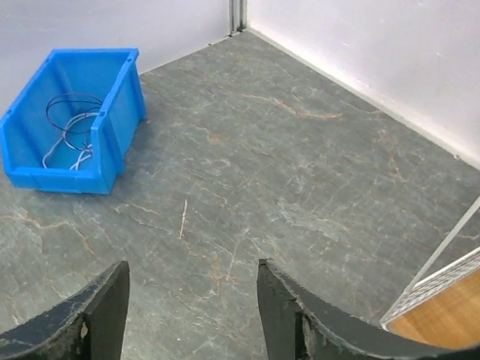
The bin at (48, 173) - right of the hand or not?
nope
Looking at this photo, what's the depth of the bin? Roughly is fine. Tell me briefly.
Roughly 0.53m from the viewpoint.
